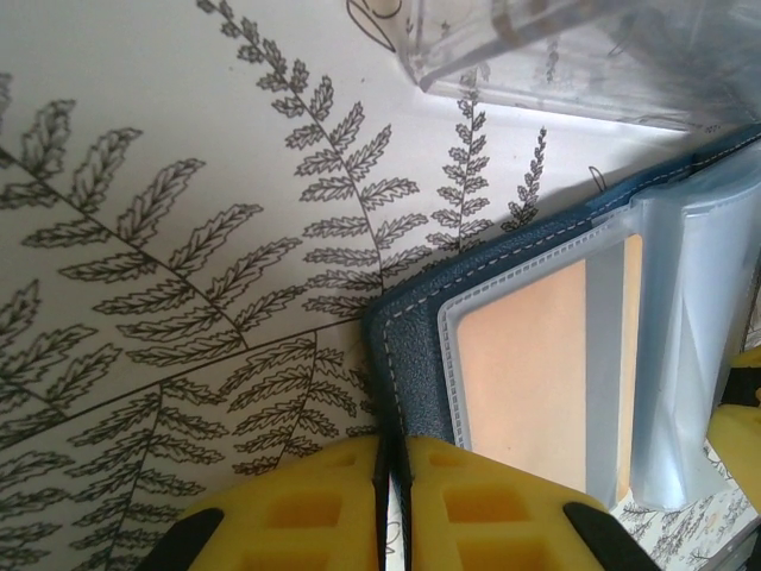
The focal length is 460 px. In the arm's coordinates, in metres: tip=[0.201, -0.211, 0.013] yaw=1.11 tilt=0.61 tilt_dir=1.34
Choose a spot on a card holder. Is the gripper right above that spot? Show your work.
Card holder: at (402, 339)
Going straight down, the gripper lands at: (388, 450)
Error right in the picture ≈ 0.000 m
Error up in the picture ≈ 0.028 m
Picture right, in the arm's axes = (cos(yaw), sin(yaw)) = (cos(1.11), sin(1.11)) = (0.445, 0.896)
Picture up, in the arm's axes = (-sin(yaw), cos(yaw)) = (-0.896, 0.445)
Move = error right × picture right + error up × picture up = 0.000 × (0.445, 0.896) + 0.028 × (-0.896, 0.445) = (-0.025, 0.012) m
New position = tip + move = (0.201, -0.211) + (-0.025, 0.012) = (0.176, -0.199) m
Distance to move = √((-0.025)² + 0.012²) = 0.028 m
Lined up (within 0.02 m)? 0.028 ≥ 0.02, so no
